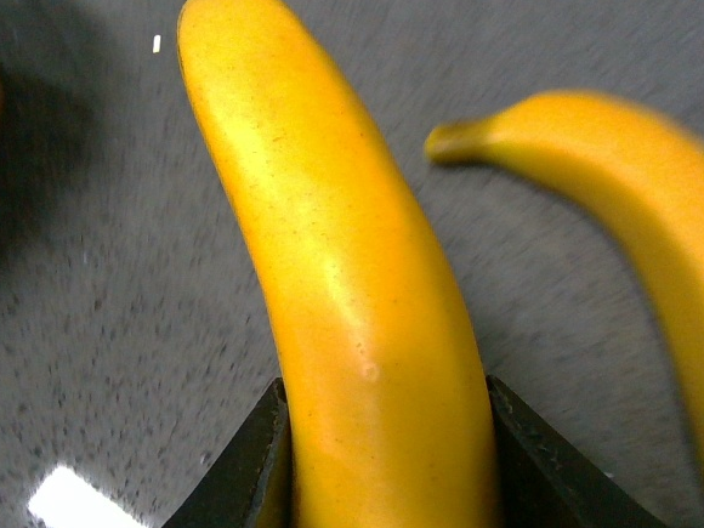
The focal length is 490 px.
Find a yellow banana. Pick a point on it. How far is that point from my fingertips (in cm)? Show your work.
Where the fingertips would meet: pixel (365, 388), depth ≈ 10.0 cm
Yellow banana: pixel (395, 461), depth ≈ 7.1 cm
Forward = object depth - fingertip depth = 7.1 - 10.0 = -2.9 cm
Right of the fingertips ≈ 0.2 cm
Down from the fingertips ≈ 0.4 cm
Straight-line distance = √(forward² + right² + down²) = √((-2.9)² + 0.2² + 0.4²) = 2.9 cm
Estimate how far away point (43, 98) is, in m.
0.226
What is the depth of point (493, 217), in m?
0.194
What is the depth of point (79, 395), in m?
0.167
